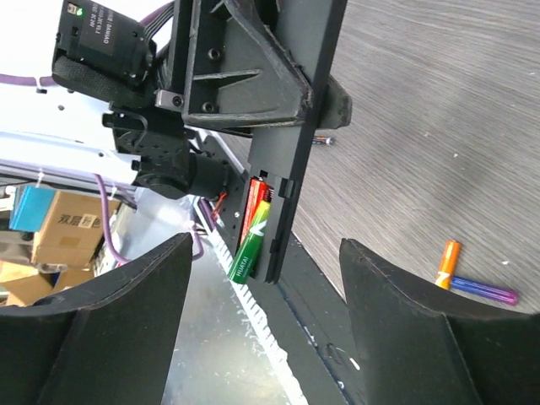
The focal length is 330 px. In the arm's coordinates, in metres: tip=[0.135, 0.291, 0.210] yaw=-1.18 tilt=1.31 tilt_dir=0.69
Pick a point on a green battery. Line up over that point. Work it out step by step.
Green battery: at (246, 256)
Spot straight below the gripper: (278, 244)
Offset right in the image ≈ -0.015 m
Offset up in the image ≈ -0.005 m
Image right, in the arm's axes = (cos(yaw), sin(yaw)) = (cos(-1.18), sin(-1.18)) = (0.381, -0.925)
Image up, in the arm's axes = (-sin(yaw), cos(yaw)) = (0.925, 0.381)
Move = offset right × image right + offset up × image up = -0.015 × (0.381, -0.925) + (-0.005) × (0.925, 0.381) = (-0.010, 0.012) m
Target = tip + move = (0.135, 0.291) + (-0.010, 0.012) = (0.125, 0.303) m
Distance to move = √((-0.010)² + 0.012²) = 0.016 m
Lined up before the move (within 0.02 m)? 0.016 < 0.02, so yes
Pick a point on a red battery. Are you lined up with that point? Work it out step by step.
Red battery: at (259, 187)
Spot straight below the gripper: (278, 244)
Offset right in the image ≈ -0.008 m
Offset up in the image ≈ 0.029 m
Image right, in the arm's axes = (cos(yaw), sin(yaw)) = (cos(-1.18), sin(-1.18)) = (0.381, -0.925)
Image up, in the arm's axes = (-sin(yaw), cos(yaw)) = (0.925, 0.381)
Move = offset right × image right + offset up × image up = -0.008 × (0.381, -0.925) + 0.029 × (0.925, 0.381) = (0.024, 0.018) m
Target = tip + move = (0.135, 0.291) + (0.024, 0.018) = (0.159, 0.309) m
Distance to move = √(0.024² + 0.018²) = 0.030 m
Lined up (within 0.02 m)? 0.030 ≥ 0.02, so no
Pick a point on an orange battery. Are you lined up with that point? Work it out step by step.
Orange battery: at (452, 248)
Spot straight below the gripper: (278, 244)
Offset right in the image ≈ 0.017 m
Offset up in the image ≈ 0.017 m
Image right, in the arm's axes = (cos(yaw), sin(yaw)) = (cos(-1.18), sin(-1.18)) = (0.381, -0.925)
Image up, in the arm's axes = (-sin(yaw), cos(yaw)) = (0.925, 0.381)
Move = offset right × image right + offset up × image up = 0.017 × (0.381, -0.925) + 0.017 × (0.925, 0.381) = (0.022, -0.009) m
Target = tip + move = (0.135, 0.291) + (0.022, -0.009) = (0.157, 0.282) m
Distance to move = √(0.022² + (-0.009)²) = 0.024 m
Lined up (within 0.02 m)? 0.024 ≥ 0.02, so no
